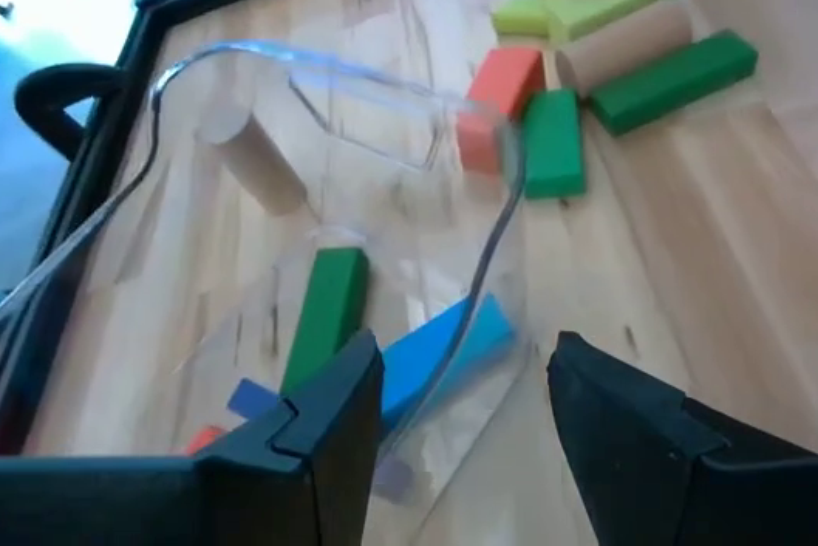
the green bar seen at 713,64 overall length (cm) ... 7.7
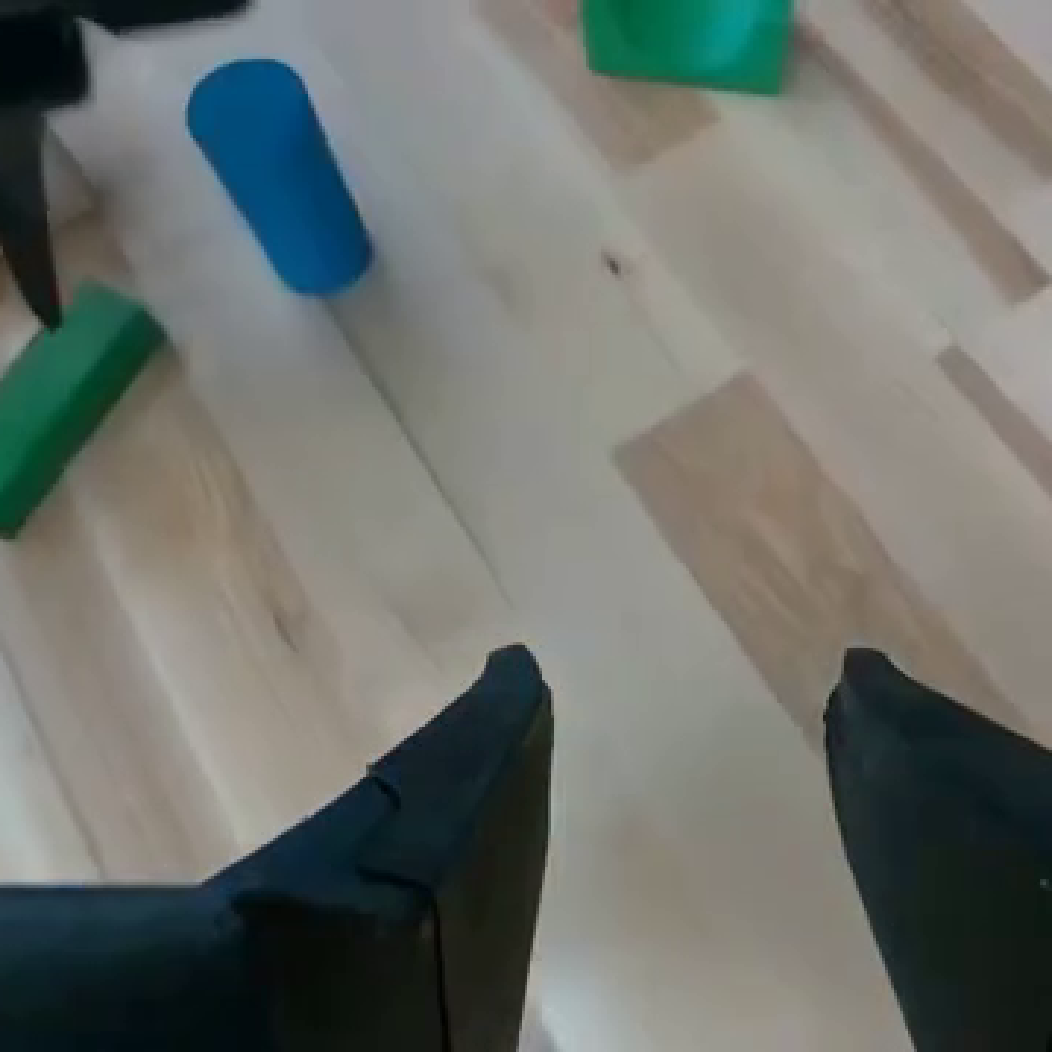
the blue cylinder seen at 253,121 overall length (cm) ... 6.4
